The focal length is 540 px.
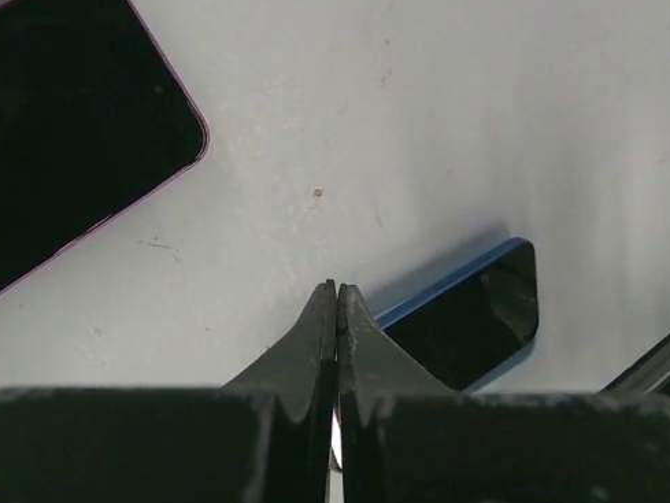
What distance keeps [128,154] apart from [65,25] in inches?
1.74

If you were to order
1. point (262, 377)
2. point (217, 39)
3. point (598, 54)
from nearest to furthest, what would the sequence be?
1. point (262, 377)
2. point (217, 39)
3. point (598, 54)

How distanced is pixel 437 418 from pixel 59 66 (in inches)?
7.00

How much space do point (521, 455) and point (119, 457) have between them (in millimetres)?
24

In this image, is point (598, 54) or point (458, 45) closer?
point (458, 45)

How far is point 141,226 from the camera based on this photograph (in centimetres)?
20.0

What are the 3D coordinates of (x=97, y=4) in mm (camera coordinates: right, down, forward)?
(-75, -78, 167)

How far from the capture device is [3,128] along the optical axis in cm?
16.6

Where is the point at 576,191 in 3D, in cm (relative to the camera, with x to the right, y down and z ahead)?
(14.8, -3.7, 32.4)

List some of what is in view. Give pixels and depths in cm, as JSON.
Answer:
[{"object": "phone case", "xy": [461, 321], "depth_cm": 28.8}]

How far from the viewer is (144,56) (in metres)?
0.179

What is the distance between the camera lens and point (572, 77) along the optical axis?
29.3 centimetres

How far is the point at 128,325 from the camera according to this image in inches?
8.24

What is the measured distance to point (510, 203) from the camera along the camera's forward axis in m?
0.297

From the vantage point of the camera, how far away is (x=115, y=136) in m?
0.182

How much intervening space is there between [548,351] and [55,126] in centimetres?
31.9

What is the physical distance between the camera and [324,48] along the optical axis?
0.705 feet

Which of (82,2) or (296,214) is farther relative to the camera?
(296,214)
